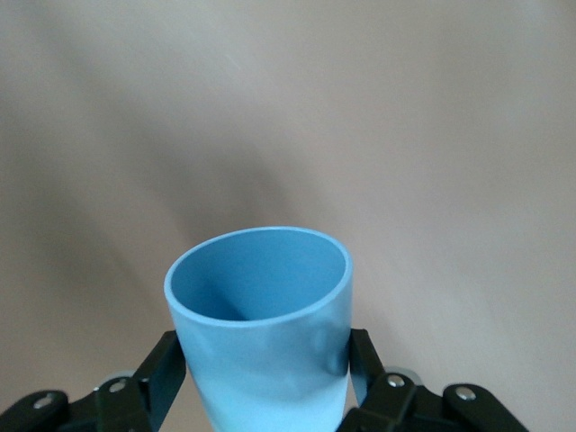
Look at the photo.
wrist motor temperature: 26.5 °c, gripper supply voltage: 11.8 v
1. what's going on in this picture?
a light blue cup is held between the two black fingers of a gripper, against a plain greyish background.
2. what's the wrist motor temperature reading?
26.5 °c
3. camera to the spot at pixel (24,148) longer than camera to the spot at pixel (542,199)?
Yep
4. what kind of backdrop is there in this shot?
it's a plain greyish-beige surface with soft shadows and nothing else on it.
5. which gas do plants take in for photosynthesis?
carbon dioxide
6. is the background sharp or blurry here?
blurry, with soft shadows
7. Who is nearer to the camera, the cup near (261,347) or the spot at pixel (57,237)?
cup near (261,347)
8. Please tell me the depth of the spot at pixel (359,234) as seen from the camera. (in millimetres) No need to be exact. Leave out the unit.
314
